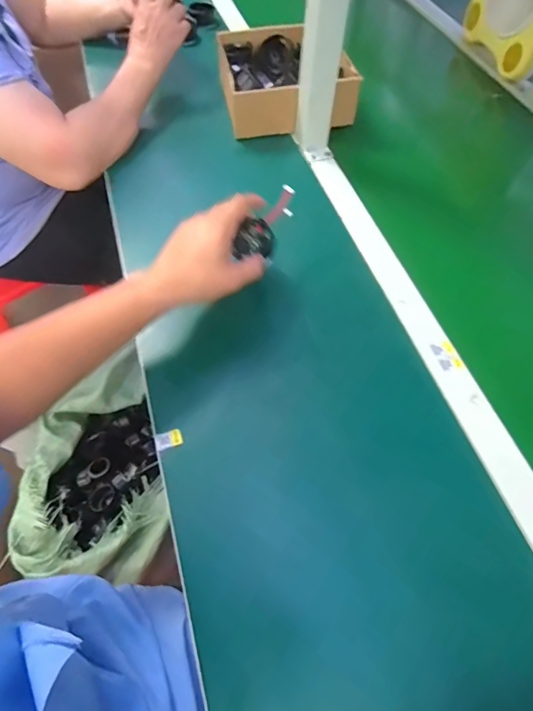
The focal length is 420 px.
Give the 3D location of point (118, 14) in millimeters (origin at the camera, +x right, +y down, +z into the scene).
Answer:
(-273, -629, 779)

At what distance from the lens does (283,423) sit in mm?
452

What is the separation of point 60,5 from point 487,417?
38.73 inches

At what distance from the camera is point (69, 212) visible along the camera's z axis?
81.4 centimetres

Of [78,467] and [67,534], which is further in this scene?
[78,467]

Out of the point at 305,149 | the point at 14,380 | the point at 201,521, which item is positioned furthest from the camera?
the point at 305,149

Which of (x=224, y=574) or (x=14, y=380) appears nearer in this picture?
(x=14, y=380)

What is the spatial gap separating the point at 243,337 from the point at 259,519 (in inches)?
7.51

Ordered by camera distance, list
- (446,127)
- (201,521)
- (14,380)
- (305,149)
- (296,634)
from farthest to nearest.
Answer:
1. (446,127)
2. (305,149)
3. (201,521)
4. (296,634)
5. (14,380)

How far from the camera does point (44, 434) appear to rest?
836 millimetres

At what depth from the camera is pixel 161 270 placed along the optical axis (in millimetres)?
408

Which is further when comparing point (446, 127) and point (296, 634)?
point (446, 127)

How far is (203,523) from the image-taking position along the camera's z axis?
16.65 inches

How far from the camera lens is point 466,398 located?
444mm

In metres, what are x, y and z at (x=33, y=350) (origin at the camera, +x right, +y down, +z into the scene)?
(-0.192, -0.004, 0.347)

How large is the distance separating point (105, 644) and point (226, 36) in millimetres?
864

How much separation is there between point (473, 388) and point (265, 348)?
0.732 feet

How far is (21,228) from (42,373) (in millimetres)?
549

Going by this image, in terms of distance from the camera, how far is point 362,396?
1.466 feet

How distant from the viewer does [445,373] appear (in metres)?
0.46

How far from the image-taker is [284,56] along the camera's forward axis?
2.325 feet

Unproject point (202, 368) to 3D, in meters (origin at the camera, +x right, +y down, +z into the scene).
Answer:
(-0.069, 0.014, 0.459)

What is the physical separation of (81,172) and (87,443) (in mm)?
547
